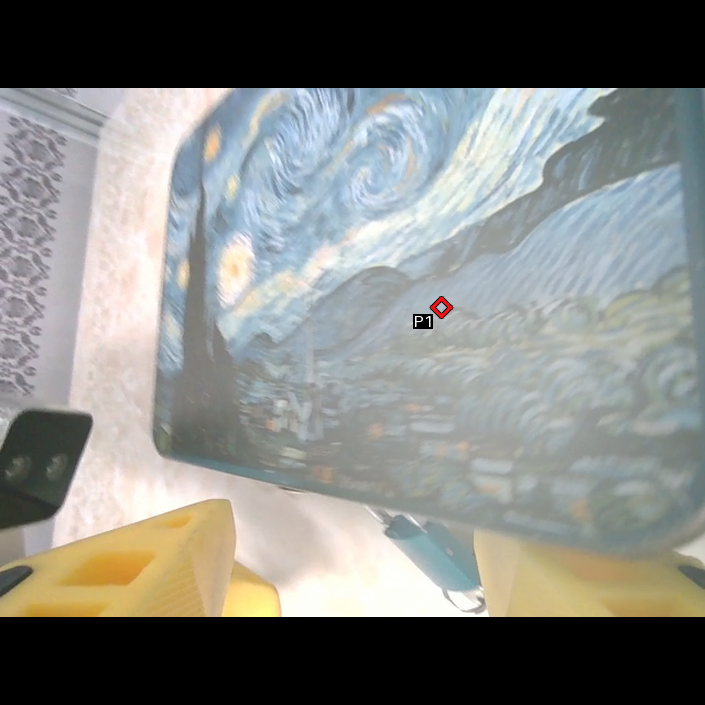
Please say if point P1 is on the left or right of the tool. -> right
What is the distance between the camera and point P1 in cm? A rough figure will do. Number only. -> 8
